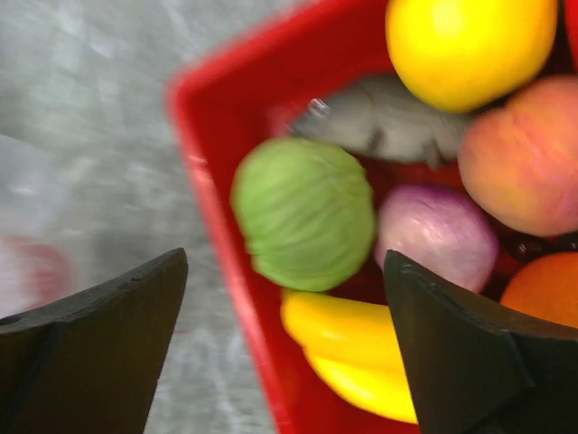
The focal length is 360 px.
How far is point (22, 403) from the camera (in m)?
0.065
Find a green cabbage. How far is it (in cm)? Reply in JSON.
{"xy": [302, 212], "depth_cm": 18.5}
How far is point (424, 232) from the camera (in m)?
0.198
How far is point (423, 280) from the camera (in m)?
0.107
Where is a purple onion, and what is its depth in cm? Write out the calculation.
Position in the image: (433, 235)
Endpoints: (379, 220), (497, 250)
Size in the image = √((497 - 379)² + (250 - 220)²) = 122 px
Actual size ≈ 6.6 cm
Depth = focal length · actual size / size in the image = 360 · 6.6 / 122 = 19.5 cm
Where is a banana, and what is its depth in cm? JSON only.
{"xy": [348, 353], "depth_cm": 20.7}
